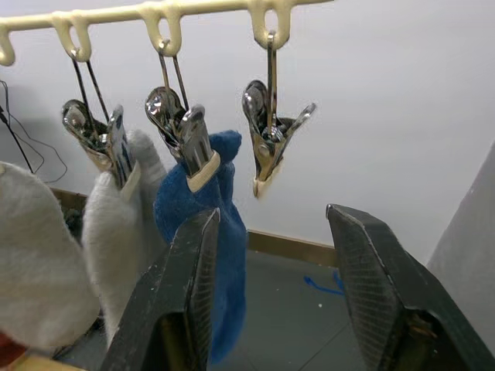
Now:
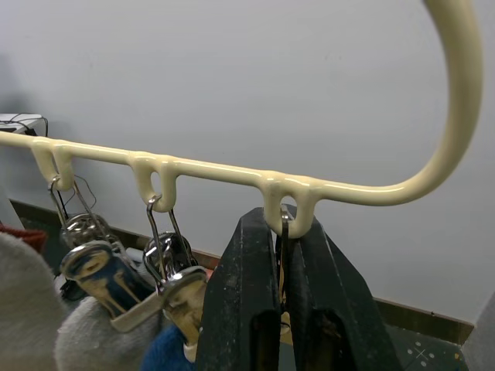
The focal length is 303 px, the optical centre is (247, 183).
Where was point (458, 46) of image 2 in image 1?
out of view
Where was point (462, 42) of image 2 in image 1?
out of view
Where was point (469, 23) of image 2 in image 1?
out of view
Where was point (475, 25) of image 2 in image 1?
out of view
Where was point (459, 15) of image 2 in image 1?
out of view
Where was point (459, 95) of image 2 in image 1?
out of view
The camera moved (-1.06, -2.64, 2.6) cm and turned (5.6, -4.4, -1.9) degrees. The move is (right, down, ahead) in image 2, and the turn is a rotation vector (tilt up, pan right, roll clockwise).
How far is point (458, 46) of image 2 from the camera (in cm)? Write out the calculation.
Same point in image 1: out of view, so can't triangulate
Depth ≈ 6.0 cm
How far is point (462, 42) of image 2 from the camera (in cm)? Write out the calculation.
Same point in image 1: out of view, so can't triangulate
Depth ≈ 5.9 cm
